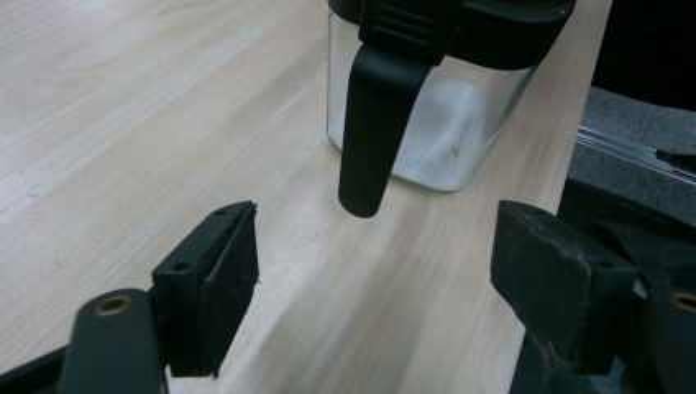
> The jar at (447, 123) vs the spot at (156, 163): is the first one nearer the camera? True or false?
true
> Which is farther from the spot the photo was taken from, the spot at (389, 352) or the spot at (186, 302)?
the spot at (389, 352)
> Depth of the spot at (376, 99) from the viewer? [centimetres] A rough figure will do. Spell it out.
ten centimetres
